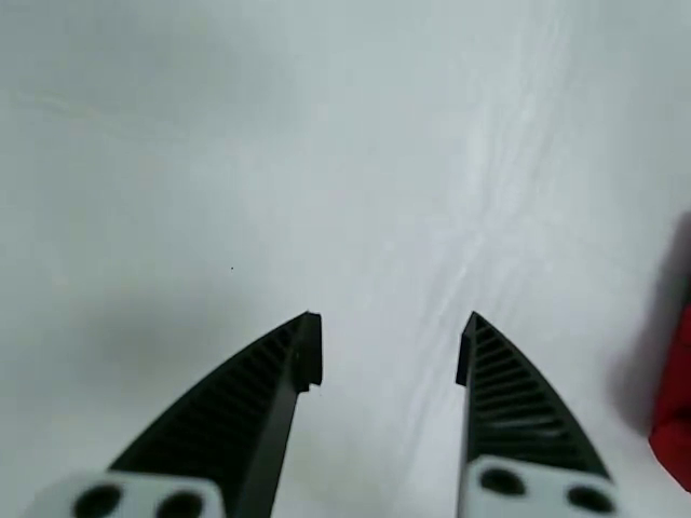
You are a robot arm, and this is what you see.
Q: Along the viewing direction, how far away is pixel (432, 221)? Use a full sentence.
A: The distance between the lens and pixel (432, 221) is 0.228 m.
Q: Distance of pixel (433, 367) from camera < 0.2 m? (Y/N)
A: N.
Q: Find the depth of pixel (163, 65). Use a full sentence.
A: The distance from the camera to pixel (163, 65) comes out to 0.224 m.
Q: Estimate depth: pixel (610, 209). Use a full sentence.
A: The range from the camera to pixel (610, 209) is 0.221 m.
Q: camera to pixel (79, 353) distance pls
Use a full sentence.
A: Pixel (79, 353) lies at roughly 0.256 m from the camera.
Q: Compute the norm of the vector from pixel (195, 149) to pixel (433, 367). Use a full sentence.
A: A straight line from pixel (195, 149) to pixel (433, 367) would be 0.156 m long.
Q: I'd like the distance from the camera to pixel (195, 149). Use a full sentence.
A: The range from the camera to pixel (195, 149) is 0.230 m.
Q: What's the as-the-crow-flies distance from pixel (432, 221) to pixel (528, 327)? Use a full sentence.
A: Measured point to point, pixel (432, 221) and pixel (528, 327) are 0.069 m apart.
